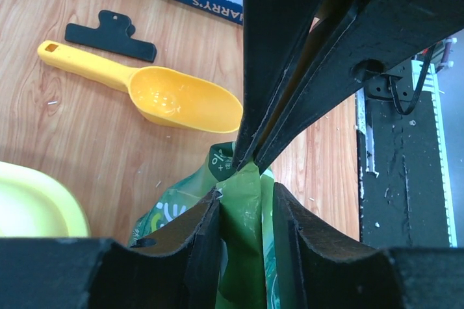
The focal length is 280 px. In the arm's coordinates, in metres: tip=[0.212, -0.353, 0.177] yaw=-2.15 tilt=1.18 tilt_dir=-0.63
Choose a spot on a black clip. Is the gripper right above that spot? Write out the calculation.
Black clip: pixel (109, 37)
Spot straight below the gripper: (228, 214)
Offset right in the picture ≈ -0.148 m
Offset up in the picture ≈ 0.199 m
Picture right, in the arm's axes = (cos(yaw), sin(yaw)) = (cos(-2.15), sin(-2.15)) = (-0.547, -0.837)
Picture up, in the arm's axes = (-sin(yaw), cos(yaw)) = (0.837, -0.547)
Move = offset right · picture right + offset up · picture up = -0.148 · (-0.547, -0.837) + 0.199 · (0.837, -0.547) = (0.248, 0.015) m
Goal = tip + move = (0.212, -0.353) + (0.248, 0.015) = (0.460, -0.338) m
Distance to move = √(0.248² + 0.015²) = 0.248 m
Lined up (within 0.02 m)? 0.248 ≥ 0.02, so no
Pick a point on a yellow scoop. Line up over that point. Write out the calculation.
Yellow scoop: pixel (178, 100)
Spot straight below the gripper: (228, 214)
Offset right in the picture ≈ -0.060 m
Offset up in the picture ≈ 0.117 m
Picture right, in the arm's axes = (cos(yaw), sin(yaw)) = (cos(-2.15), sin(-2.15)) = (-0.547, -0.837)
Picture up, in the arm's axes = (-sin(yaw), cos(yaw)) = (0.837, -0.547)
Move = offset right · picture right + offset up · picture up = -0.060 · (-0.547, -0.837) + 0.117 · (0.837, -0.547) = (0.131, -0.014) m
Goal = tip + move = (0.212, -0.353) + (0.131, -0.014) = (0.343, -0.367) m
Distance to move = √(0.131² + (-0.014)²) = 0.132 m
Lined up before the move (within 0.02 m)? 0.132 ≥ 0.02, so no
